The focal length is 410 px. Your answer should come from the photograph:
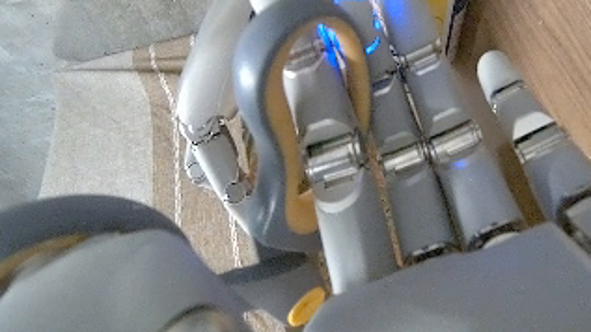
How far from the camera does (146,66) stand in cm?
116.4

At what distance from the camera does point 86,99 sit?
3.770 feet

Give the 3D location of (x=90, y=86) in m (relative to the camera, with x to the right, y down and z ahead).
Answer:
(-0.501, -0.187, 1.168)

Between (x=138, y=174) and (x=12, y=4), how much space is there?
19.32 inches

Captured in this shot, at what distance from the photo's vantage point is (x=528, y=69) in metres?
0.31

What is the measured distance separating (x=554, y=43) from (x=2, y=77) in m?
1.40

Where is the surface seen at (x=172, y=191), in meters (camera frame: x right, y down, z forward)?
(-0.250, 0.048, 0.957)

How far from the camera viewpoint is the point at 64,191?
1.02m

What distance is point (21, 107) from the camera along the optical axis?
138.4cm

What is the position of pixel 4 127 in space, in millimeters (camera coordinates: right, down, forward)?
(-849, -110, 1444)

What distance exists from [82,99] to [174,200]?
0.40 meters

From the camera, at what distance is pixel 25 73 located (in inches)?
50.32

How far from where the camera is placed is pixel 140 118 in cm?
108.5

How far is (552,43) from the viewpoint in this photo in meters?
0.27

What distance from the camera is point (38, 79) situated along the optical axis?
4.257 ft
